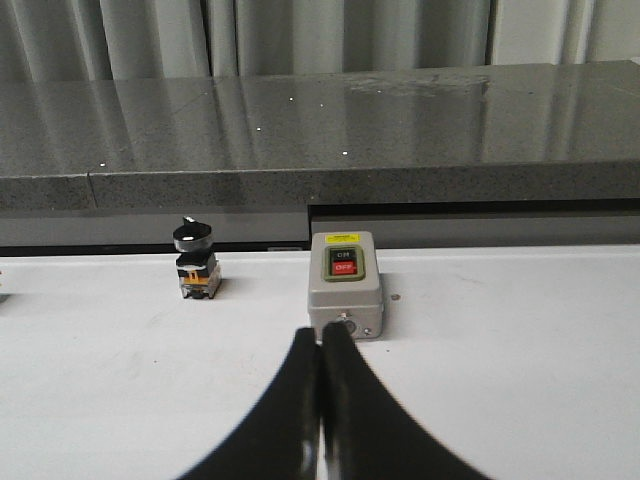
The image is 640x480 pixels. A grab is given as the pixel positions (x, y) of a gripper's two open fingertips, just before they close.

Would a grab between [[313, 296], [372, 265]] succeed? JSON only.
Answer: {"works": false, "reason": "too_narrow"}

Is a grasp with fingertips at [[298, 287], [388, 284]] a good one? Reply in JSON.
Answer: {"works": true}

